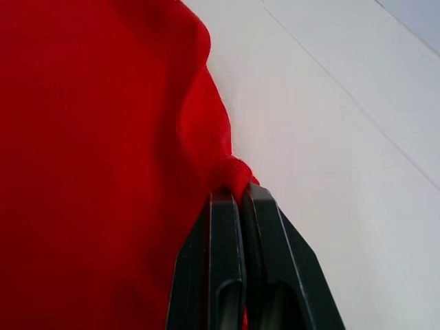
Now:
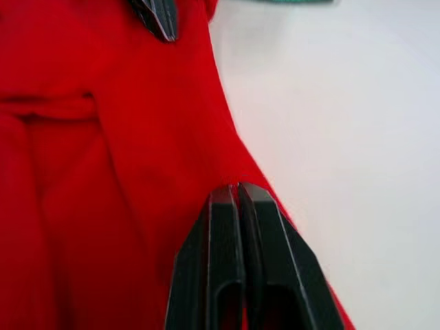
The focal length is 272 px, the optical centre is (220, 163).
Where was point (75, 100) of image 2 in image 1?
out of view
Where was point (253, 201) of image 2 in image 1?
on the gripper
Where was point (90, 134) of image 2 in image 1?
out of view
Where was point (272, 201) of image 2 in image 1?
on the gripper
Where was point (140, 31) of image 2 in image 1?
out of view
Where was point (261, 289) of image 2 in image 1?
on the gripper
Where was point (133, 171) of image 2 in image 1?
out of view
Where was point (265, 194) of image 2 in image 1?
on the gripper
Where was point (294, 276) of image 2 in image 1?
on the gripper
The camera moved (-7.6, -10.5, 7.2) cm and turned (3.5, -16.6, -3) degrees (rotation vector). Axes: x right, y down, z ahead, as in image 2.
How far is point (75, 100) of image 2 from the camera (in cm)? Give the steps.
Match in image 1: out of view, so can't triangulate
Estimated depth ≈ 12.5 cm
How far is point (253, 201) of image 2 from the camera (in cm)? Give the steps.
Match in image 1: it moves with the camera, so can't triangulate
Estimated depth ≈ 7.3 cm
